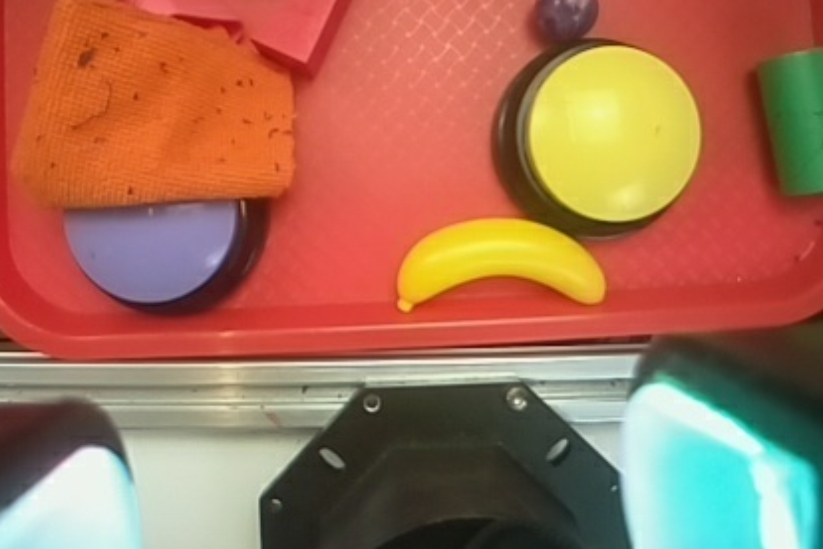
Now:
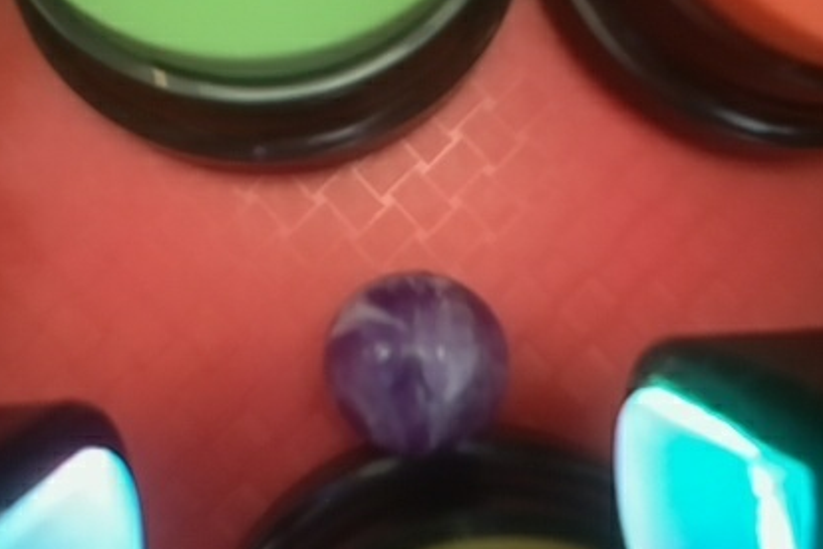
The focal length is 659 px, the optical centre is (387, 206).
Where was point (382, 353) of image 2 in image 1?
[557, 2]
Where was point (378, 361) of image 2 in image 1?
[556, 5]
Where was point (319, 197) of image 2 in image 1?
out of view
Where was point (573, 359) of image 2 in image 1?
[619, 22]
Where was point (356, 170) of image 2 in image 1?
out of view
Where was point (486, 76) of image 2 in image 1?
out of view
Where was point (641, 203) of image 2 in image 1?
out of view
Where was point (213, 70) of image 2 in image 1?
out of view
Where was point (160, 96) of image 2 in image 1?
out of view
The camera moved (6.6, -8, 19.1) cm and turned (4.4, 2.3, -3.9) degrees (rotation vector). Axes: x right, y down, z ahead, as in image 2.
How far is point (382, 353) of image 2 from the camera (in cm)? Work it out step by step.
Same point in image 1: (557, 2)
Lens distortion: small
Without the rotation = (557, 2) rotated by (-4.4, -2.3, 3.9) degrees = (537, 69)
Shift in y = 69 - 353 = -284 px
Pixels from centre = 69 - 206 = -137 px
Depth = (focal length * move down - pixels from centre * move ahead) / shift = (659 * (-8) - (-137) * 19.1) / (-284) = (-5272 - (-2616.7)) / (-284) = -2655.3 / (-284) = 9.3 cm
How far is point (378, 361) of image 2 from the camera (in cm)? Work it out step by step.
Same point in image 1: (556, 5)
Lens distortion: small
Without the rotation = (556, 5) rotated by (-4.4, -2.3, 3.9) degrees = (536, 71)
Shift in y = 71 - 361 = -290 px
Pixels from centre = 71 - 206 = -135 px
Depth = (focal length * move down - pixels from centre * move ahead) / shift = (659 * (-8) - (-135) * 19.1) / (-290) = (-5272 - (-2578.5)) / (-290) = -2693.5 / (-290) = 9.3 cm
